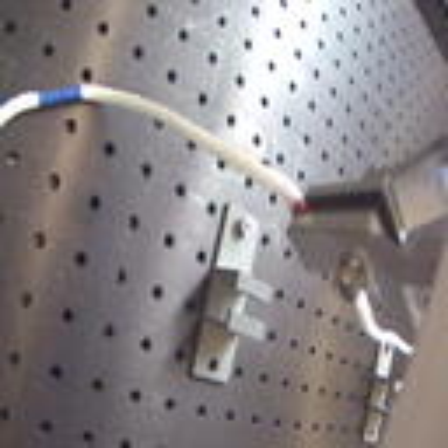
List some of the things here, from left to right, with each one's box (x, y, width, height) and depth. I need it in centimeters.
1. metal bracket: [192, 206, 78, 176]; 21.5 cm
2. metal bracket: [364, 343, 32, 101]; 35.7 cm

